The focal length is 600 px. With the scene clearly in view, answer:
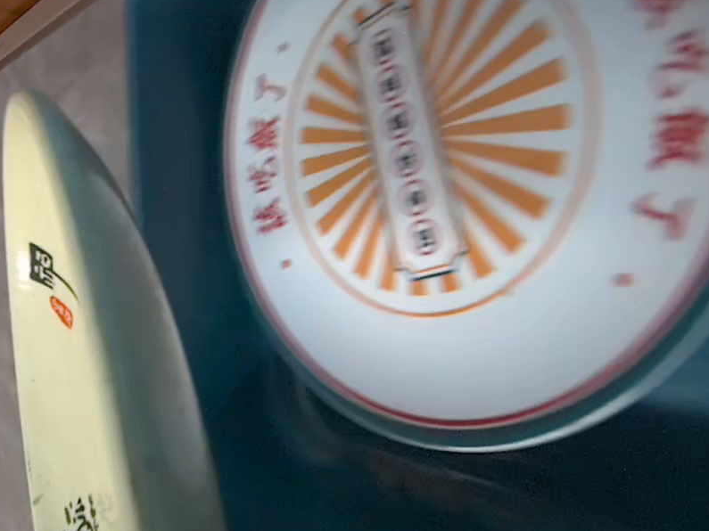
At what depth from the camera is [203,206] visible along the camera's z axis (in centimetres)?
25.4

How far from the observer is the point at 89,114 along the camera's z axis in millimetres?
381

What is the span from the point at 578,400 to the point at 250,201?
5.45 inches

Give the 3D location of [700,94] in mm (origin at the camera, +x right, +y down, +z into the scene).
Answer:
(76, -37, 159)

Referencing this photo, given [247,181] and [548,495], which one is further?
[247,181]

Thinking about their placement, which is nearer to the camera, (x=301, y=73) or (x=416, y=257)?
(x=416, y=257)

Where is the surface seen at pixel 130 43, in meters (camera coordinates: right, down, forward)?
(-0.090, -0.084, 0.227)

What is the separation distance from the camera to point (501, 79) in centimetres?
19.2

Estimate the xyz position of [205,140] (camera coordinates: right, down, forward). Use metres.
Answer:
(-0.066, -0.051, 0.253)

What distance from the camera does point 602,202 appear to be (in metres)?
0.177

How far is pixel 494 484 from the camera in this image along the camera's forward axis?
230mm

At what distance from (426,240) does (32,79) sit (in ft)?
1.228

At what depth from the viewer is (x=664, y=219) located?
0.164 metres

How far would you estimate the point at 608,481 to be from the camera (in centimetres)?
21.1

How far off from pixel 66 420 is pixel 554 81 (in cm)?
16.4

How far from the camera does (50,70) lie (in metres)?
0.410

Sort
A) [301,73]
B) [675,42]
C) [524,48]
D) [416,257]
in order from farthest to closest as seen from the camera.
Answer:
1. [301,73]
2. [416,257]
3. [524,48]
4. [675,42]

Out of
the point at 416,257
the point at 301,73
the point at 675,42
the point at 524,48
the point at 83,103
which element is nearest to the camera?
the point at 675,42

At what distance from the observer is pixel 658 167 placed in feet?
0.547

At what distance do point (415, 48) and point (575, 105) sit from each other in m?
0.055

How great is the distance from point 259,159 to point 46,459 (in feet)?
0.453

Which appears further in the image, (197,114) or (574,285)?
(197,114)
